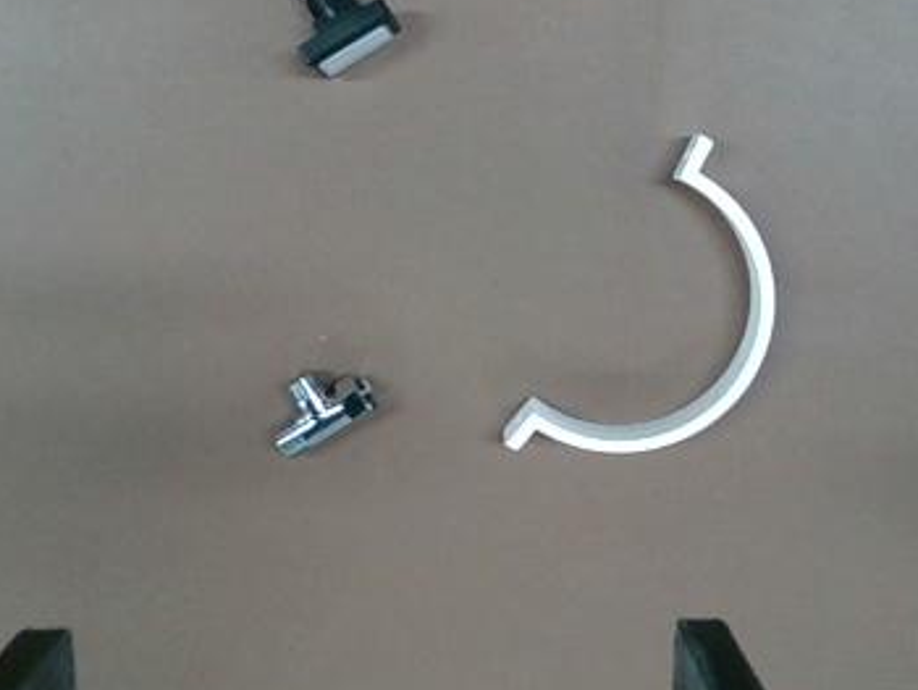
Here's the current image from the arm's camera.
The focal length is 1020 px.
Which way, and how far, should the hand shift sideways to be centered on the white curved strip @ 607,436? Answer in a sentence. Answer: The left/right displacement of the white curved strip @ 607,436 relative to the tool tip is 9.8 cm to the right.
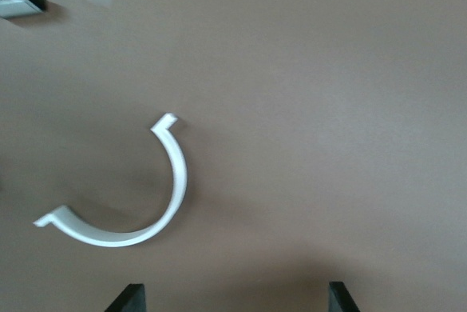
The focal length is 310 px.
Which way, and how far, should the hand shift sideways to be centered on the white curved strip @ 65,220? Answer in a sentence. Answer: The left/right displacement of the white curved strip @ 65,220 relative to the tool tip is 20.9 cm to the left.
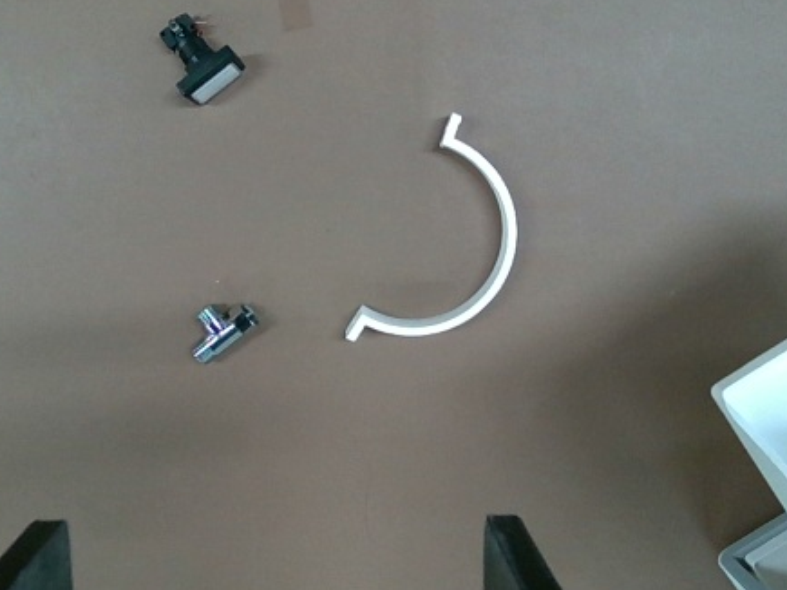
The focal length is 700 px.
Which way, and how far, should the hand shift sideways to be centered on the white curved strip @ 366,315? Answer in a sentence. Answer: The left/right displacement of the white curved strip @ 366,315 relative to the tool tip is 4.2 cm to the right.
